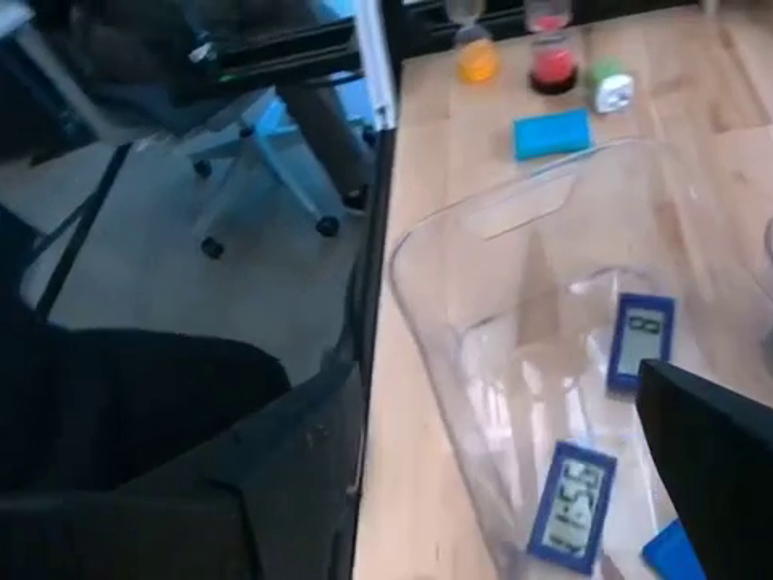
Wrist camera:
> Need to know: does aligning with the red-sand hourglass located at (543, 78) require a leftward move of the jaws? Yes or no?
No
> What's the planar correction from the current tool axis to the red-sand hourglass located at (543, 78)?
Shift 6.6 centimeters right and 7.1 centimeters up.
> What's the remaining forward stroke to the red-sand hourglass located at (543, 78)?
42.0 centimeters from the fingertips.
